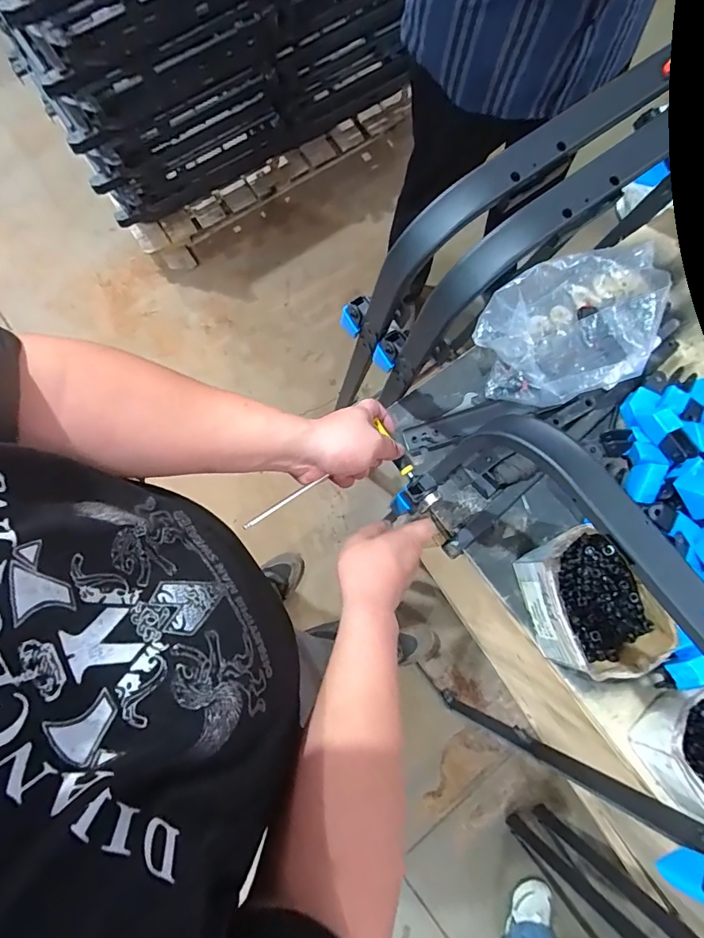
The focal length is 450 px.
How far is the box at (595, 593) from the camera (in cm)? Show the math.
Edge pixels: (539, 546), (639, 677)
Real size ≈ 20.6 cm
Apparent size = √((639 − 539)² + (677 − 546)²) = 165 px
Depth = focal length × real size ÷ apparent size = 450 × 20.6 ÷ 165 = 56.2 cm
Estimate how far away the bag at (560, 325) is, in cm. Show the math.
Edge pixels: (474, 343), (671, 281)
Real size ≈ 28.6 cm
Apparent size = √((671 − 474)² + (343 − 281)²) = 207 px
Depth = focal length × real size ÷ apparent size = 450 × 28.6 ÷ 207 = 62.2 cm
